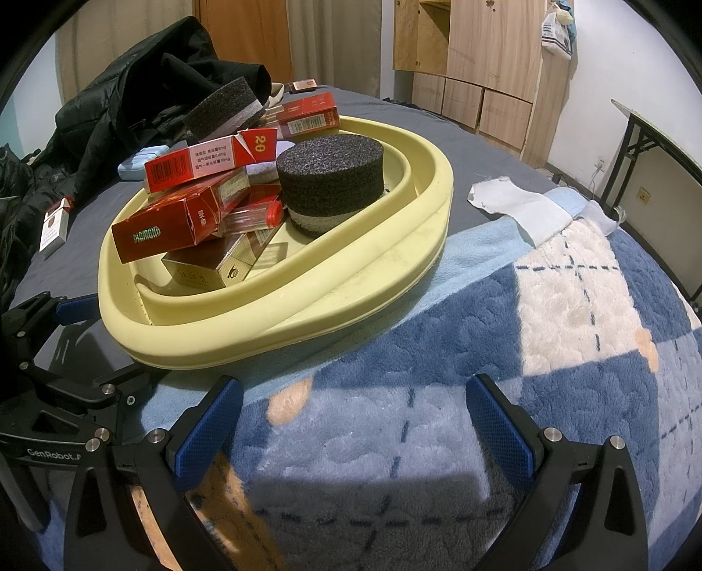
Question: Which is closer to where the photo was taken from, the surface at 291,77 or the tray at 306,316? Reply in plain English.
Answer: Looking at the surface at 291,77 and the tray at 306,316, what sits nearer the lens is the tray at 306,316.

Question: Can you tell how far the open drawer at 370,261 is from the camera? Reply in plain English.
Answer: I can't spot any open drawer.

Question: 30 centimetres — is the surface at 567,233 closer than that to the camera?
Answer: yep

